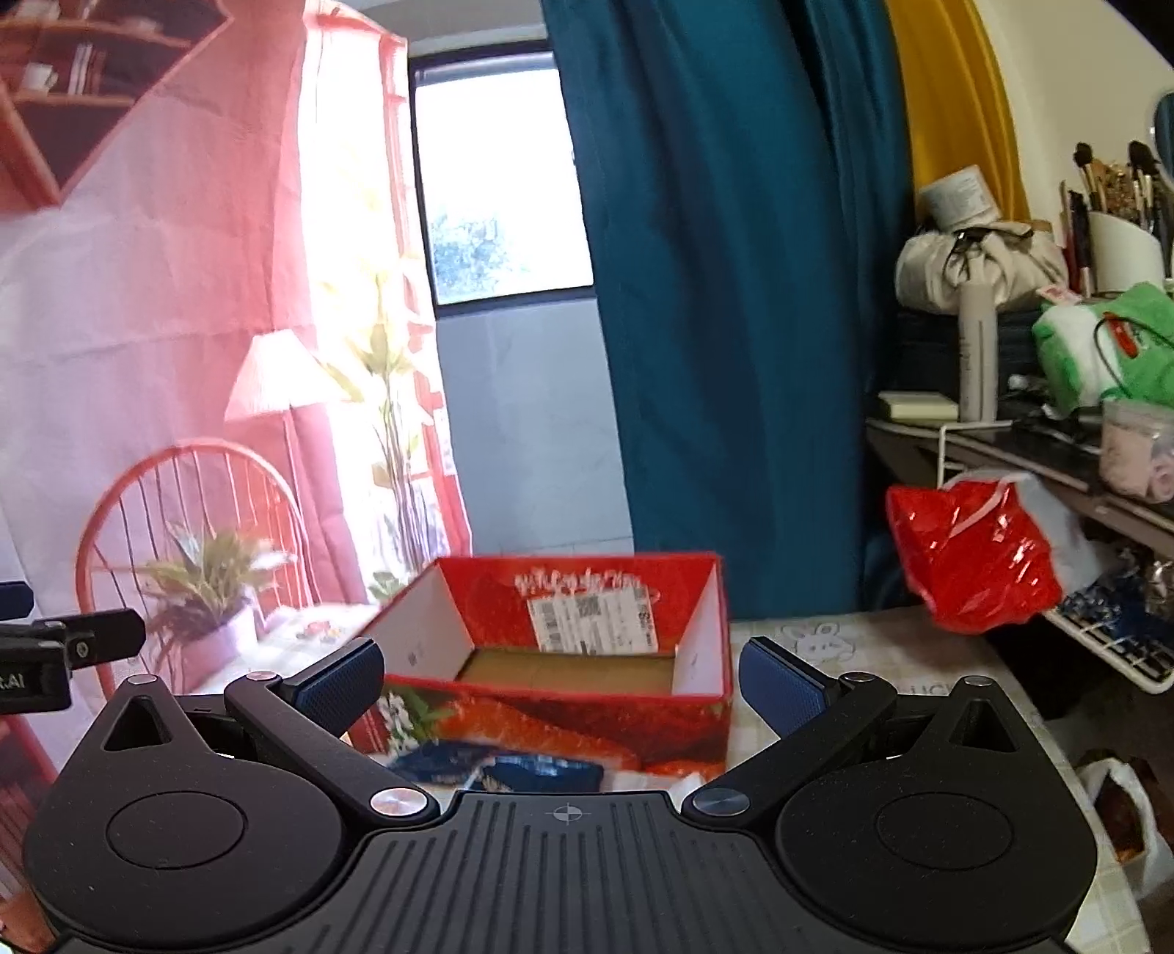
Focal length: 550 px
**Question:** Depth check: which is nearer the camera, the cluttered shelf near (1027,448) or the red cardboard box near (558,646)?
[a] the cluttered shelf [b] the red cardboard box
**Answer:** [a] the cluttered shelf

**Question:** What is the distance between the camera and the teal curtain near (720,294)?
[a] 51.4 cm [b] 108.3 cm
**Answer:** [a] 51.4 cm

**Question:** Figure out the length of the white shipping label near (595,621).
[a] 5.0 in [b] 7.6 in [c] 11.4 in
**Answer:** [a] 5.0 in

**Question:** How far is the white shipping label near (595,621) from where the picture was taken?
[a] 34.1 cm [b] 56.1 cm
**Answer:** [b] 56.1 cm

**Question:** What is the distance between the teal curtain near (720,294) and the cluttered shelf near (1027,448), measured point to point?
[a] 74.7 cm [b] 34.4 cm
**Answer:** [b] 34.4 cm

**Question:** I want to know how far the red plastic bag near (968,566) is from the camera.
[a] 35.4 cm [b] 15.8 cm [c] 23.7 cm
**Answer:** [a] 35.4 cm

